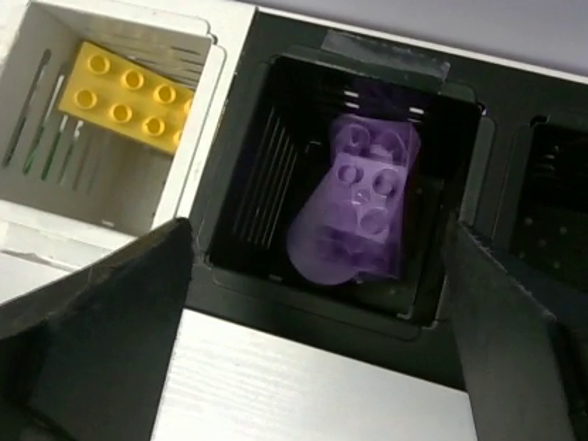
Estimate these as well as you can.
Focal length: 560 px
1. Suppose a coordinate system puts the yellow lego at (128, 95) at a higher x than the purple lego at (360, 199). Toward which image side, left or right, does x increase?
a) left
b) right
a
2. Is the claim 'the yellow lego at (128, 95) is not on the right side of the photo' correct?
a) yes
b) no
a
